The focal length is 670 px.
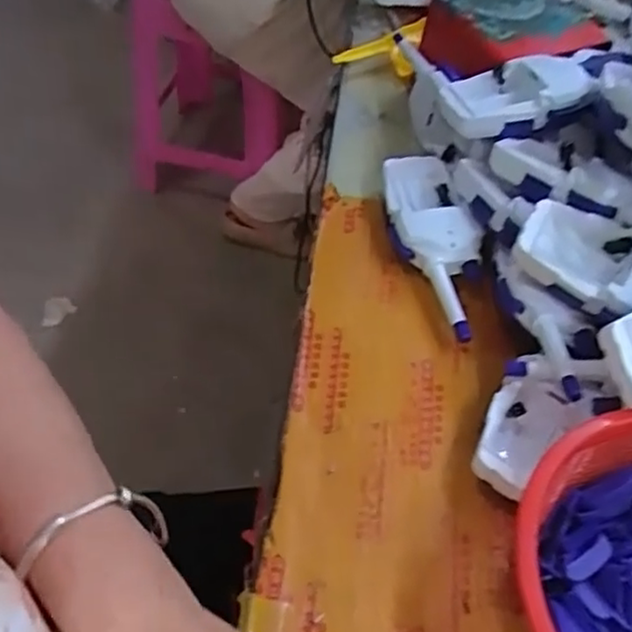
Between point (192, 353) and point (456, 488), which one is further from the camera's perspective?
point (192, 353)

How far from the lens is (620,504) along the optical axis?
1.224 ft

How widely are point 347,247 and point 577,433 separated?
234 millimetres

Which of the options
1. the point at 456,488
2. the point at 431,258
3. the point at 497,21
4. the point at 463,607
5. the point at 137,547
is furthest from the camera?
the point at 497,21

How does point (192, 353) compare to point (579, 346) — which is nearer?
point (579, 346)

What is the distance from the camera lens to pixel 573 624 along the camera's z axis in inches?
13.50

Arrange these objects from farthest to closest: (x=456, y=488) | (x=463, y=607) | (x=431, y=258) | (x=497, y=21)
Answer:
(x=497, y=21) → (x=431, y=258) → (x=456, y=488) → (x=463, y=607)

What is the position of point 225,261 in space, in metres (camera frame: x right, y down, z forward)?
(-0.194, -0.117, 1.445)

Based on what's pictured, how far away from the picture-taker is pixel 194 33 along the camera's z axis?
116.4 centimetres

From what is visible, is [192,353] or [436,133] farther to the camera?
[192,353]

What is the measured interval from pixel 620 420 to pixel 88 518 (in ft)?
0.89

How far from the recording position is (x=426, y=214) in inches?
19.40

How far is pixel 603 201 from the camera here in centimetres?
43.2

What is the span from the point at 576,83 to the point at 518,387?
23.9cm

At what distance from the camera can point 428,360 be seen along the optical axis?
463mm

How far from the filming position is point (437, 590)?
36.8 centimetres

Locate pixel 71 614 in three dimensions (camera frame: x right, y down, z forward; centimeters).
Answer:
(-8.7, 10.6, 24.0)

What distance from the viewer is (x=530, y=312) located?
1.425 feet

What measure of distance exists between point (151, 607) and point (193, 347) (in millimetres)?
1048

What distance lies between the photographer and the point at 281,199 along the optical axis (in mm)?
1326

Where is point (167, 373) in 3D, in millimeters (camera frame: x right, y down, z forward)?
(-273, 106, 1242)

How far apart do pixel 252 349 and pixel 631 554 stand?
957mm

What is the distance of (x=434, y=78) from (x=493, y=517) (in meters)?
0.34
